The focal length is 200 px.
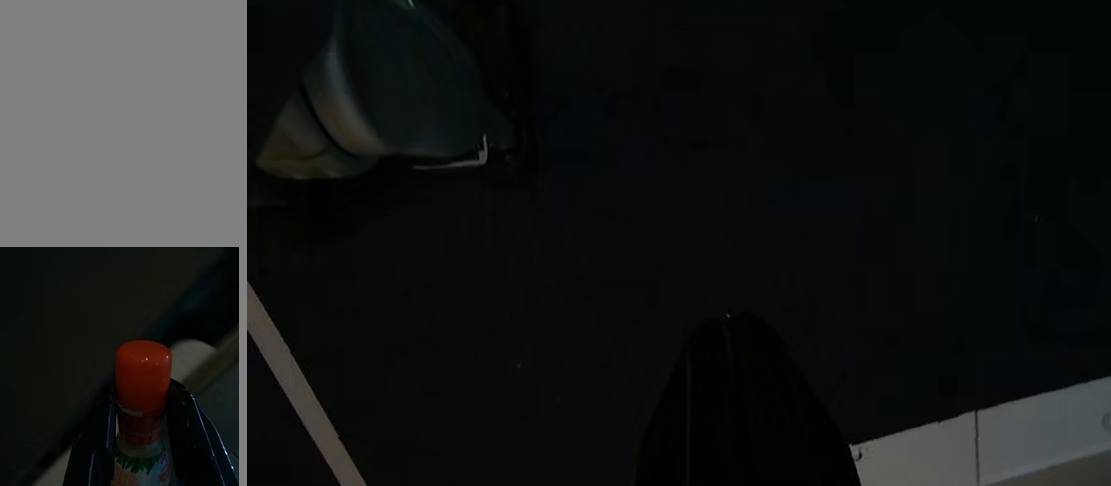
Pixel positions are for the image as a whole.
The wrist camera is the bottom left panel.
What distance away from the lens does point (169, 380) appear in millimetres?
87

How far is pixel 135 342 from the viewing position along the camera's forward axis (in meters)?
0.094

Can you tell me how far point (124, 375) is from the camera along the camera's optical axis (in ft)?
0.274

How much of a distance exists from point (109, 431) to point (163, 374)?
3.1cm

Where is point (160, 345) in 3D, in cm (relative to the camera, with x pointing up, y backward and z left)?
(0.9, -8.8, -1.8)

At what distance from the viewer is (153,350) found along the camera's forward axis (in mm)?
84

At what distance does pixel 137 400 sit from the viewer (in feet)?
0.277

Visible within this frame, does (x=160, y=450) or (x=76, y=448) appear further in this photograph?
(x=160, y=450)

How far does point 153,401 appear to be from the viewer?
0.085 metres

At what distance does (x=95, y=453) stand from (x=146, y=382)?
3.2 cm

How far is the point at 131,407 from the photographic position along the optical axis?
0.284 ft

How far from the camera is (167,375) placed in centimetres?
8.4

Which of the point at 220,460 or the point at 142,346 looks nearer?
the point at 220,460

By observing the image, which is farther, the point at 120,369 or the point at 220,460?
the point at 120,369

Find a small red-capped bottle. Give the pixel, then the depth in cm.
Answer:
(142, 412), 8.6 cm

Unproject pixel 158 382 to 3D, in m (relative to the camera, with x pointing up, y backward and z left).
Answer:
(-0.007, -0.082, -0.016)

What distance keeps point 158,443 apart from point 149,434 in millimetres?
11

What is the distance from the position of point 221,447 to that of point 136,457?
0.042m
